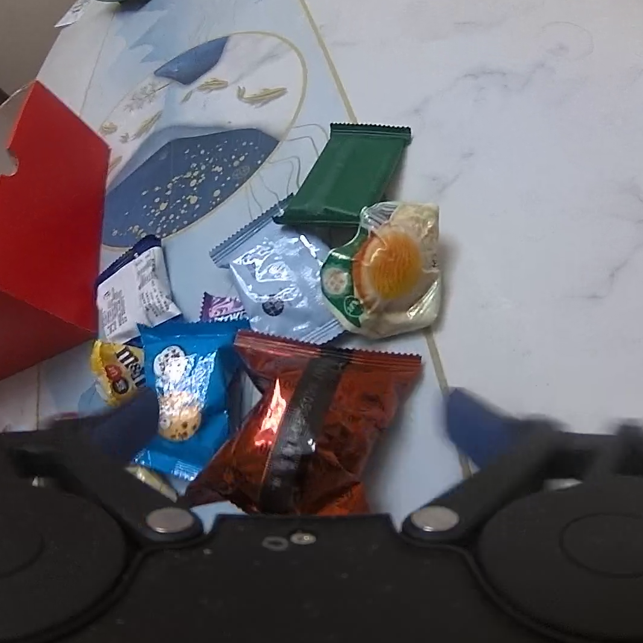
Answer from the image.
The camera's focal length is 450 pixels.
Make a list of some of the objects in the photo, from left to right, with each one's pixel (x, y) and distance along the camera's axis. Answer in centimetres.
- yellow candy packet: [117, 369], 22.8 cm
- white snack packet: [134, 290], 27.1 cm
- blue cookie packet: [191, 368], 21.7 cm
- purple candy packet: [214, 308], 24.6 cm
- blue cookie packet: [275, 268], 23.2 cm
- brown snack packet: [305, 448], 14.4 cm
- green snack packet: [354, 169], 24.2 cm

